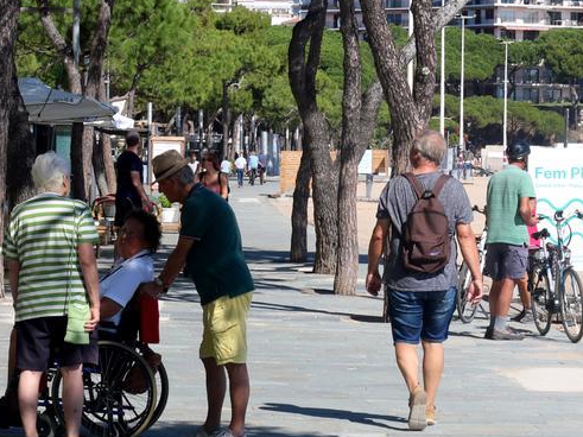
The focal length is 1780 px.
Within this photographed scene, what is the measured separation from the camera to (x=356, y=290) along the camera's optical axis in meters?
18.5

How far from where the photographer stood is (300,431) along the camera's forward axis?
29.8ft

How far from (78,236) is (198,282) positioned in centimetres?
80

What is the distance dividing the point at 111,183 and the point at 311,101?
21903 mm

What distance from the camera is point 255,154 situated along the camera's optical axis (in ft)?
252

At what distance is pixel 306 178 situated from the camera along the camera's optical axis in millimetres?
22659

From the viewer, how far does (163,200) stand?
3270 cm

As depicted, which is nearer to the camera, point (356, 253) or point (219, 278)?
point (219, 278)

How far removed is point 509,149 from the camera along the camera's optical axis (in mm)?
14356

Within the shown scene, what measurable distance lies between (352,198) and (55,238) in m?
9.84

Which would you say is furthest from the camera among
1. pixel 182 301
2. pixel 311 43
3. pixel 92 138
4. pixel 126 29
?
pixel 126 29

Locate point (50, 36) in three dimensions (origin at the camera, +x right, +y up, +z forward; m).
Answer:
(-3.98, 3.01, 29.48)

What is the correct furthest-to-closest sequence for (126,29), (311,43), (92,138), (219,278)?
(126,29) > (92,138) > (311,43) > (219,278)

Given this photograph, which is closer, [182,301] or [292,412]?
[292,412]

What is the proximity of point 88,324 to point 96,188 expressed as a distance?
31.2 metres

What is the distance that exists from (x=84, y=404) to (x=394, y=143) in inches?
317

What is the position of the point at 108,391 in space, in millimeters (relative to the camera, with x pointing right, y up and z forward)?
(-869, -821, 8472)

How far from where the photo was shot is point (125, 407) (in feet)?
28.0

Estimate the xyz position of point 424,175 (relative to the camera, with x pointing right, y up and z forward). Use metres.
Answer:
(0.71, 0.23, 9.52)

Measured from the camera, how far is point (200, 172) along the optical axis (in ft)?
66.1

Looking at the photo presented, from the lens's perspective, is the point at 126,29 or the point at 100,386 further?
the point at 126,29

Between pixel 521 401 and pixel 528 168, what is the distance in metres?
6.95

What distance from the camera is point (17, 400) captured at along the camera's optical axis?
27.9 ft
